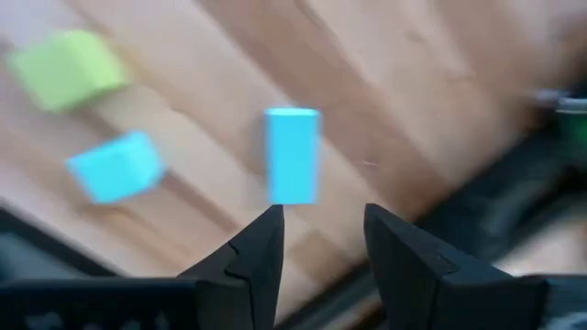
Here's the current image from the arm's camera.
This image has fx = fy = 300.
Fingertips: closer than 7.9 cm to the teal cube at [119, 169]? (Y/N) N
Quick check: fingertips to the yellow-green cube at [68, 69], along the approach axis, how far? Projected onto the approach axis, the distance from the fingertips to the yellow-green cube at [68, 69] comes to 2 in.
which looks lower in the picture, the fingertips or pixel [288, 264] In the picture, pixel [288, 264] appears lower than the fingertips.
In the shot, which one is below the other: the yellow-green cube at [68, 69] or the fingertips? The fingertips appear below the yellow-green cube at [68, 69] in the shot.
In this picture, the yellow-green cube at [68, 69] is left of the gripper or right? To center on the yellow-green cube at [68, 69], the arm must translate left.
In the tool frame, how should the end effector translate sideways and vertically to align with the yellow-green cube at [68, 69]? The alignment correction needed for the yellow-green cube at [68, 69] in the gripper's frame is 5 in left and 2 in up.
